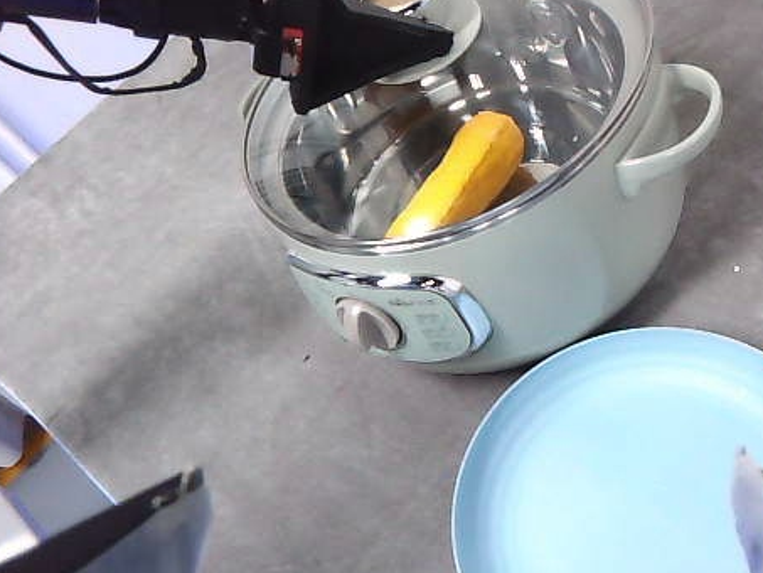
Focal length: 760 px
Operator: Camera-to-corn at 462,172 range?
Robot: 449 millimeters
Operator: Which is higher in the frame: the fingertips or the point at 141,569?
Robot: the fingertips
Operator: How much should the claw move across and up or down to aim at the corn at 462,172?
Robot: 9 millimeters left, then 3 millimeters up
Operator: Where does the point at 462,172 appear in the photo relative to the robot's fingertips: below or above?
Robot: above
